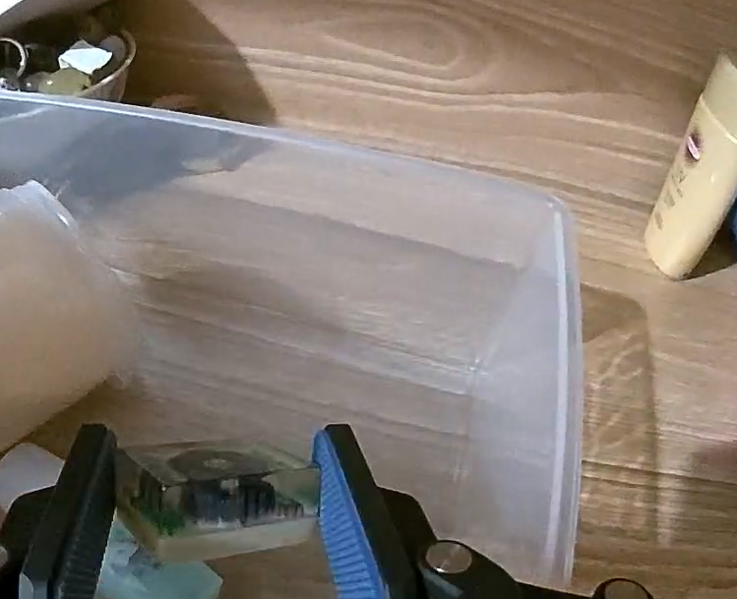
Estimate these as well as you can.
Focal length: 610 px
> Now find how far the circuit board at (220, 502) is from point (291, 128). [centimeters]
Roughly 23.6cm.
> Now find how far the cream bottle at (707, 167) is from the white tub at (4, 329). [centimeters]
Roughly 26.7cm.
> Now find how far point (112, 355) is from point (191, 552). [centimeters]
Roughly 8.0cm.
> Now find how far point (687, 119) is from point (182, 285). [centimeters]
Roughly 25.1cm.
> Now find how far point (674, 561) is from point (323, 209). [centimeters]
Roughly 16.5cm.
